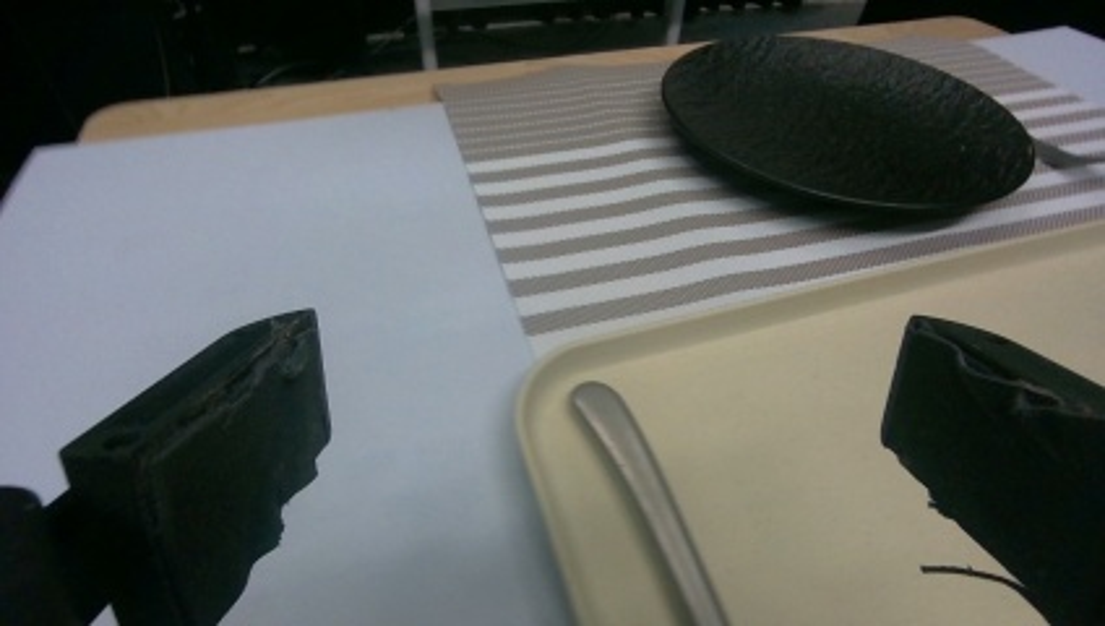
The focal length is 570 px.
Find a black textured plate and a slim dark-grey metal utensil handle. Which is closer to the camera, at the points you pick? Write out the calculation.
Black textured plate: at (835, 118), depth ≈ 35.7 cm
Slim dark-grey metal utensil handle: at (600, 405), depth ≈ 20.3 cm
Depths: 20.3 < 35.7
Closer: slim dark-grey metal utensil handle
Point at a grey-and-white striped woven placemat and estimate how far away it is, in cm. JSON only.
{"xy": [634, 241], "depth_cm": 27.8}
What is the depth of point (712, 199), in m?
0.304
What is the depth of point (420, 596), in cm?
16.4
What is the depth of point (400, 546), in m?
0.173
